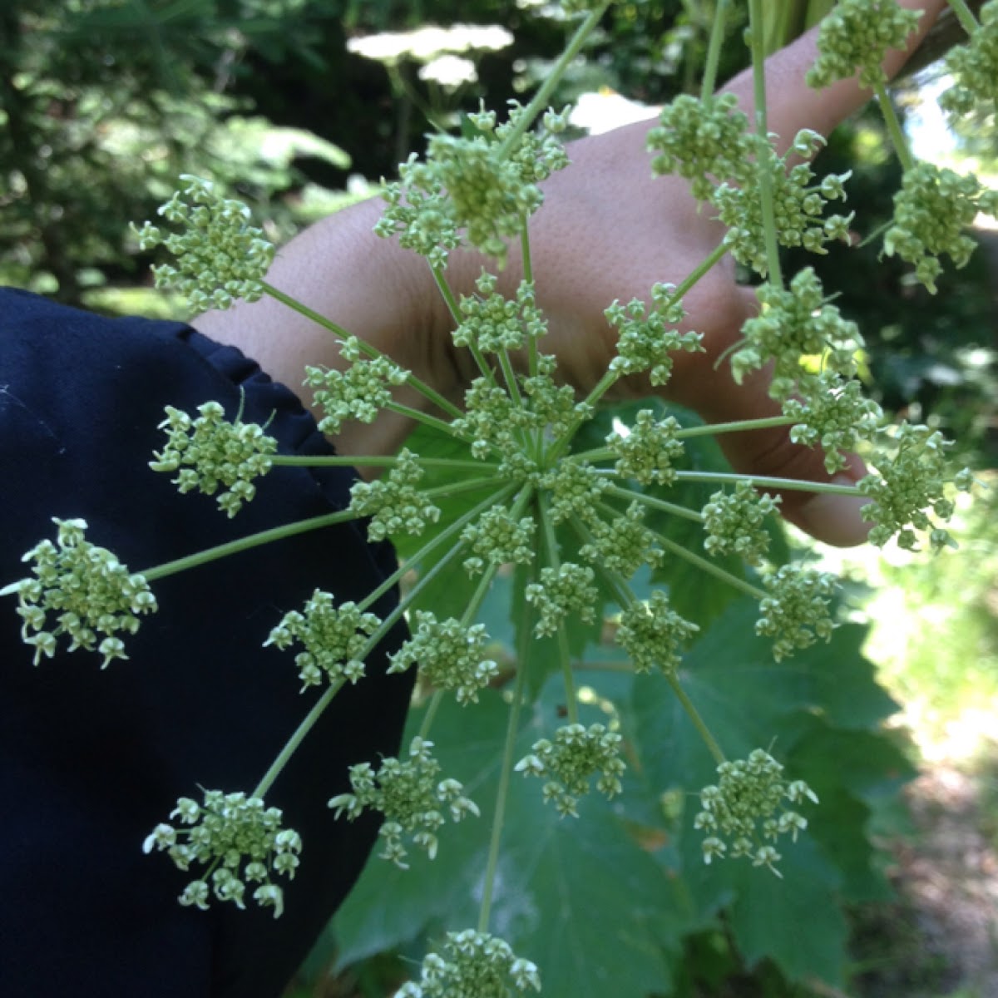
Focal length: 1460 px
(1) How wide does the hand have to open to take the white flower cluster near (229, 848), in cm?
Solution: Around 2.0 cm.
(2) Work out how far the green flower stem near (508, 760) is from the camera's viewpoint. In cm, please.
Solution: Around 21.1 cm.
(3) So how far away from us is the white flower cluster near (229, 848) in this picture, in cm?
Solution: Around 19.9 cm.
